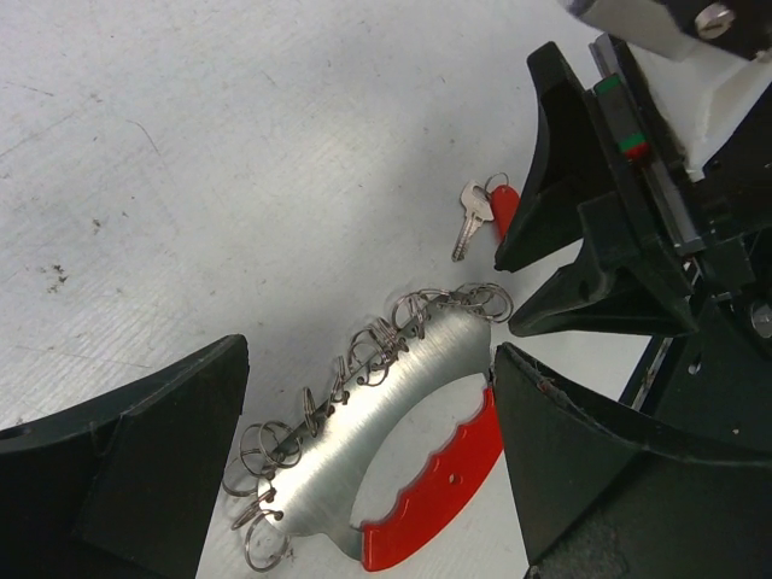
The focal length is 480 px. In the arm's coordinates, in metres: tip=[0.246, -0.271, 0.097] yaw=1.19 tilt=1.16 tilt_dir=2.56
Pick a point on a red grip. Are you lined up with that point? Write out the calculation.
Red grip: pixel (454, 473)
Going straight down, the gripper lands at: (303, 366)
Gap right in the picture ≈ 0.082 m
Gap up in the picture ≈ -0.051 m
Picture right, in the arm's axes = (cos(yaw), sin(yaw)) = (cos(1.19), sin(1.19)) = (0.372, 0.928)
Picture up, in the arm's axes = (-sin(yaw), cos(yaw)) = (-0.928, 0.372)
Move = gap right × picture right + gap up × picture up = 0.082 × (0.372, 0.928) + (-0.051) × (-0.928, 0.372) = (0.078, 0.057) m
Target = tip + move = (0.246, -0.271) + (0.078, 0.057) = (0.324, -0.214) m
Length of the move = √(0.078² + 0.057²) = 0.097 m
Lined up (within 0.02 m)? 0.097 ≥ 0.02, so no
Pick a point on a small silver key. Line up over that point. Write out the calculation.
Small silver key: pixel (475, 202)
Going straight down, the gripper lands at: (303, 366)
Gap right in the picture ≈ 0.098 m
Gap up in the picture ≈ 0.100 m
Picture right, in the arm's axes = (cos(yaw), sin(yaw)) = (cos(1.19), sin(1.19)) = (0.372, 0.928)
Picture up, in the arm's axes = (-sin(yaw), cos(yaw)) = (-0.928, 0.372)
Move = gap right × picture right + gap up × picture up = 0.098 × (0.372, 0.928) + 0.100 × (-0.928, 0.372) = (-0.056, 0.128) m
Target = tip + move = (0.246, -0.271) + (-0.056, 0.128) = (0.190, -0.143) m
Length of the move = √((-0.056)² + 0.128²) = 0.140 m
Lined up to begin with (within 0.02 m)? 0.140 ≥ 0.02, so no
